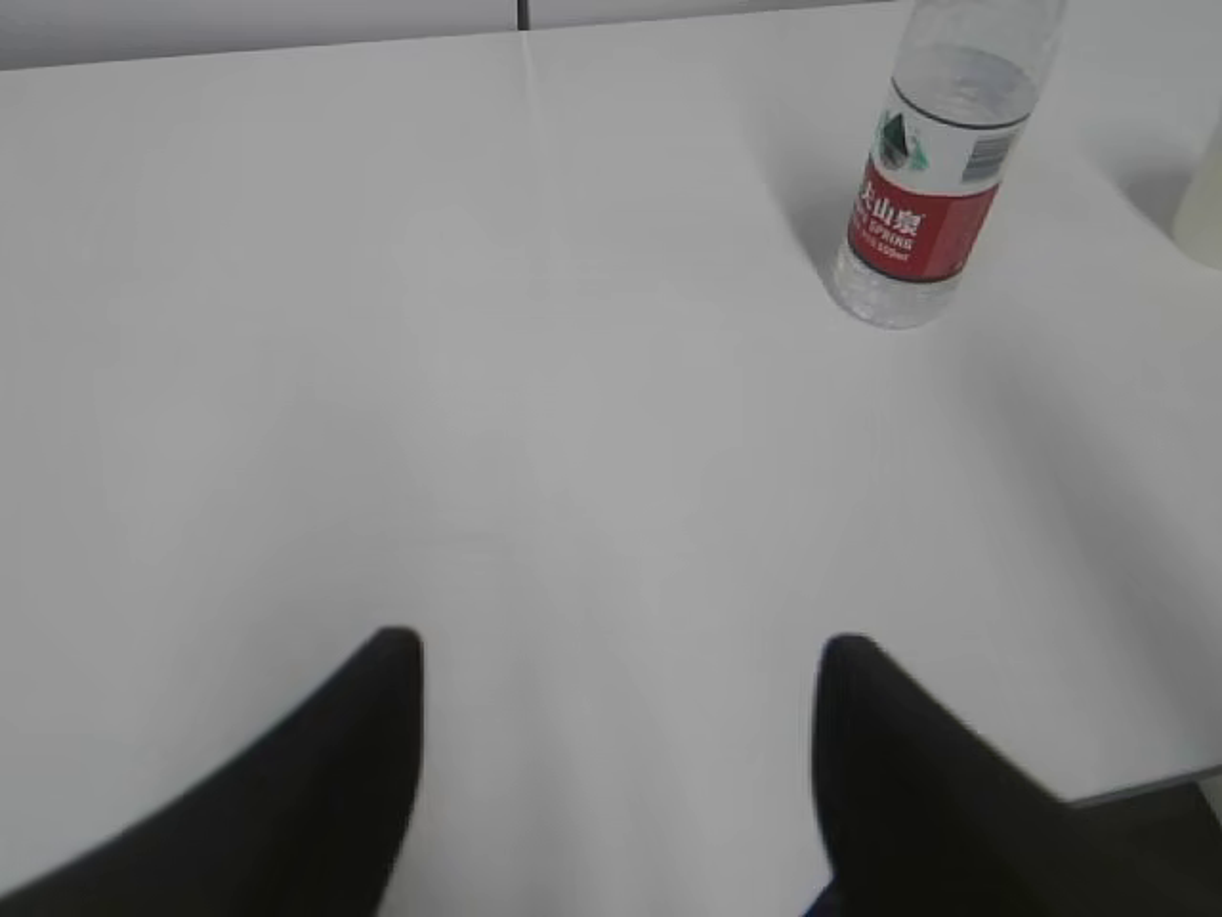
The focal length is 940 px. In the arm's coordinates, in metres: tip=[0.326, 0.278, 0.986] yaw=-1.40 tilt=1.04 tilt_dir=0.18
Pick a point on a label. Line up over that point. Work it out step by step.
Label: at (936, 170)
Where the gripper would land: below the picture
Offset right in the picture ≈ 0.132 m
Offset up in the picture ≈ 0.290 m
Picture right, in the arm's axes = (cos(yaw), sin(yaw)) = (cos(-1.40), sin(-1.40)) = (0.170, -0.985)
Picture up, in the arm's axes = (-sin(yaw), cos(yaw)) = (0.985, 0.170)
Move = offset right × picture right + offset up × picture up = 0.132 × (0.170, -0.985) + 0.290 × (0.985, 0.170) = (0.308, -0.081) m
Goal = tip + move = (0.326, 0.278) + (0.308, -0.081) = (0.634, 0.197) m
Length of the move = √(0.308² + (-0.081)²) = 0.318 m
Already lined up (within 0.02 m)? 0.318 ≥ 0.02, so no
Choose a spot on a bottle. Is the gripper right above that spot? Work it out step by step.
Bottle: at (974, 62)
Where the gripper would land: below the picture
Offset right in the picture ≈ 0.138 m
Offset up in the picture ≈ 0.301 m
Picture right, in the arm's axes = (cos(yaw), sin(yaw)) = (cos(-1.40), sin(-1.40)) = (0.170, -0.985)
Picture up, in the arm's axes = (-sin(yaw), cos(yaw)) = (0.985, 0.170)
Move = offset right × picture right + offset up × picture up = 0.138 × (0.170, -0.985) + 0.301 × (0.985, 0.170) = (0.320, -0.085) m
Goal = tip + move = (0.326, 0.278) + (0.320, -0.085) = (0.646, 0.193) m
Length of the move = √(0.320² + (-0.085)²) = 0.331 m
Lined up (within 0.02 m)? 0.331 ≥ 0.02, so no
